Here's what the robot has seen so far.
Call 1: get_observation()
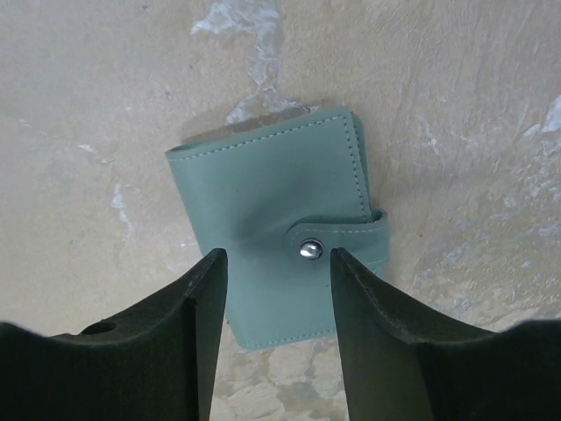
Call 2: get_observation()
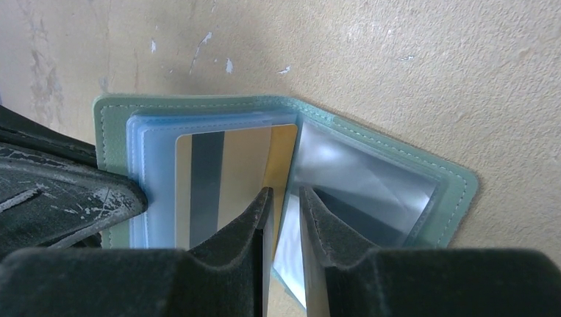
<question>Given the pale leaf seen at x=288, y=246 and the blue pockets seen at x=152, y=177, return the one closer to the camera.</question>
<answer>blue pockets</answer>
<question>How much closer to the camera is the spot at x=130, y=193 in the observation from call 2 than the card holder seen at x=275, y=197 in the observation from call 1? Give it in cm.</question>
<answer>4.1</answer>
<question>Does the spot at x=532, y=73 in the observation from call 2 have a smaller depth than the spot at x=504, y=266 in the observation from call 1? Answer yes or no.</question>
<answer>yes</answer>
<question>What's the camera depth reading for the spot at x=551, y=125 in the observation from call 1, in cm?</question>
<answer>14.6</answer>
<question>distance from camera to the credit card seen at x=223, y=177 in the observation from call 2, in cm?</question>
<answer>13.3</answer>
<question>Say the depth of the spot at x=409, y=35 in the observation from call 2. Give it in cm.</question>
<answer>10.8</answer>
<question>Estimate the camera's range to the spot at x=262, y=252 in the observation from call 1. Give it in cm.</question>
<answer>16.5</answer>
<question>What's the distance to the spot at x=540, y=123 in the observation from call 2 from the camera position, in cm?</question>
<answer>9.1</answer>
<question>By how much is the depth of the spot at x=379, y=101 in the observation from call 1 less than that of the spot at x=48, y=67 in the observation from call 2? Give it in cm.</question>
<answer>18.1</answer>
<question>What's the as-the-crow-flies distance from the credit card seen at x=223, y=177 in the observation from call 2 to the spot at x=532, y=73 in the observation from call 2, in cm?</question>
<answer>11.1</answer>
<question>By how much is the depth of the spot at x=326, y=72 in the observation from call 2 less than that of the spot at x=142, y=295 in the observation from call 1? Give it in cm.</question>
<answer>6.7</answer>
